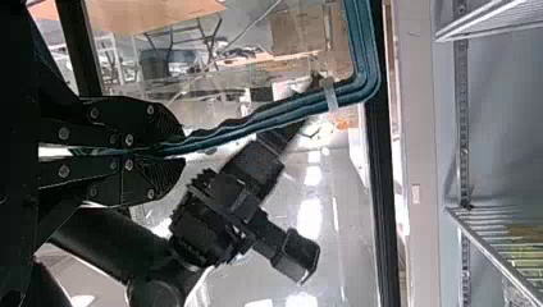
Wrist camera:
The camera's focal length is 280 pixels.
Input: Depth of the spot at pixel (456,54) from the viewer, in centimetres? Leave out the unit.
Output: 81.3
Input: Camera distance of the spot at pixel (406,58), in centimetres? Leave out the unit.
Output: 87.3
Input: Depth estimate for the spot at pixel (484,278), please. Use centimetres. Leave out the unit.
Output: 90.6
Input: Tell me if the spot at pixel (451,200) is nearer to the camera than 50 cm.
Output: nope
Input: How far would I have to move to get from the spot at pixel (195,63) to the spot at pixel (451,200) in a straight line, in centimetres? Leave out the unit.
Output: 96.7
